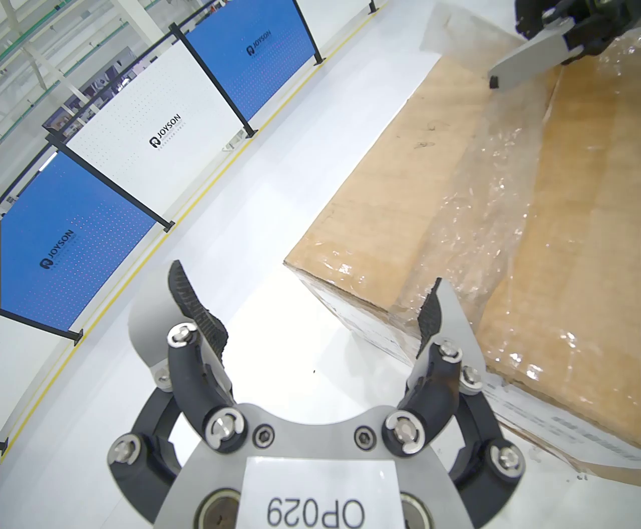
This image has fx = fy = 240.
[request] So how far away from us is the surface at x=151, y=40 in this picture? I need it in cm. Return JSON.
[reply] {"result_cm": 203.0}
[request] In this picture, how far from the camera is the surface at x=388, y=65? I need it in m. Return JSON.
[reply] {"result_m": 2.086}
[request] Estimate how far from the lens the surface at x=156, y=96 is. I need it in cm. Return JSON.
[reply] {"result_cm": 210.5}
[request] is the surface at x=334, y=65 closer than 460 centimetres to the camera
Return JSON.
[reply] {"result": true}
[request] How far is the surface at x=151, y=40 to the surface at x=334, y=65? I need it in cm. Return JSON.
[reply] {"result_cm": 188.4}
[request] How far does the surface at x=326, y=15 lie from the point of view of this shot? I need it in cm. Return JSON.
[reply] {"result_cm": 281.1}
